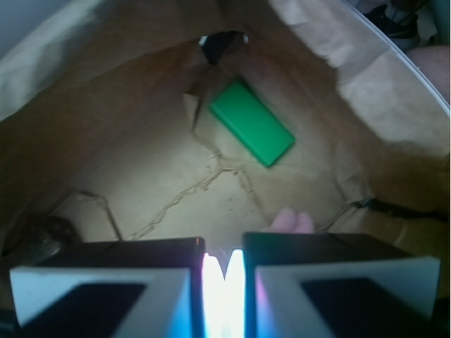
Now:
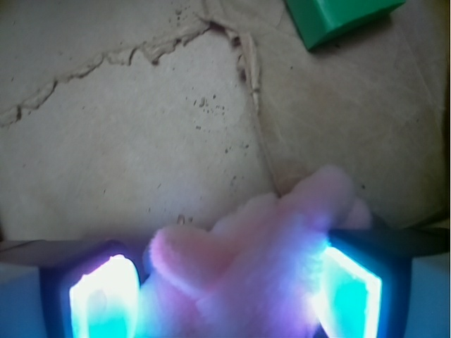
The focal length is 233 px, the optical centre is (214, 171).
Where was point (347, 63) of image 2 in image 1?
[281, 166]
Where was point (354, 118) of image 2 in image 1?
[292, 187]
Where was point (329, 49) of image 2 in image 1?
[272, 163]
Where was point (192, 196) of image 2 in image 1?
[237, 238]
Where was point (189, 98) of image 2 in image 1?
[223, 199]
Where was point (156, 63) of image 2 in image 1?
[206, 189]
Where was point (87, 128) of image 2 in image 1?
[185, 224]
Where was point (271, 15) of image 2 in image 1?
[246, 157]
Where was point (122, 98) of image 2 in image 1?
[196, 207]
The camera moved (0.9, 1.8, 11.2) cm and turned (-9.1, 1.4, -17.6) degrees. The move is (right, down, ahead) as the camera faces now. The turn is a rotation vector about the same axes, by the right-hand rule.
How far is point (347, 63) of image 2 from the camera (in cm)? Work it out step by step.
In image 1: (281, 166)
Lens distortion: too large to triangulate
Estimated depth ≈ 7.4 cm
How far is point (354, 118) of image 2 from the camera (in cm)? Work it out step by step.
In image 1: (292, 187)
Lens distortion: too large to triangulate
Estimated depth ≈ 7.4 cm
